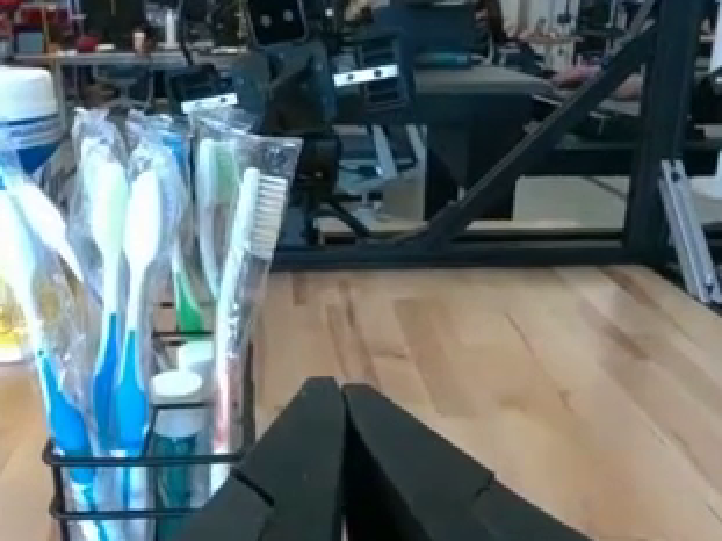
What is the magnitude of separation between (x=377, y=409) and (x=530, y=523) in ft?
0.105

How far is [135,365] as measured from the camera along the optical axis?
0.257 metres

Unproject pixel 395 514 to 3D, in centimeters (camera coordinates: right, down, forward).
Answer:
(0.3, 2.4, 7.5)

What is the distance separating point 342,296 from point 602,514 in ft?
1.016

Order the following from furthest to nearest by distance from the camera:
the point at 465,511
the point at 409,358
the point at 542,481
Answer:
the point at 409,358, the point at 542,481, the point at 465,511

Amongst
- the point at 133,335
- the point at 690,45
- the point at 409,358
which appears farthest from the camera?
the point at 690,45

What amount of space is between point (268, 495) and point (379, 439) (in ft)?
0.065

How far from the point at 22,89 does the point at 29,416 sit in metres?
0.215

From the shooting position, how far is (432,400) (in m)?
0.487

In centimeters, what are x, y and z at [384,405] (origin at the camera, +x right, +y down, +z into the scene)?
(0.3, 1.7, 9.7)

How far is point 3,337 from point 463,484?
0.497 metres

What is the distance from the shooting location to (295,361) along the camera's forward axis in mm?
531

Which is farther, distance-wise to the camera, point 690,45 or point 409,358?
point 690,45

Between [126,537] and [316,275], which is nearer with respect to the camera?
[126,537]

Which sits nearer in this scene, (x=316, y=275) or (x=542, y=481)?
(x=542, y=481)

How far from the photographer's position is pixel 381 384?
50.4 centimetres

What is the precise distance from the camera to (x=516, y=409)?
1.586ft

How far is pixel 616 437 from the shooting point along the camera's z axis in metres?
0.457

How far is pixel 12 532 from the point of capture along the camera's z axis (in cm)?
34.5

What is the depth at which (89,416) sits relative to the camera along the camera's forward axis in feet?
0.859

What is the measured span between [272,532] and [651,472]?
408 millimetres

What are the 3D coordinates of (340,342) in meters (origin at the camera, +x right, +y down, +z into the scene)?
(-0.017, 0.054, 0.563)

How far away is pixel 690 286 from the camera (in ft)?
2.219
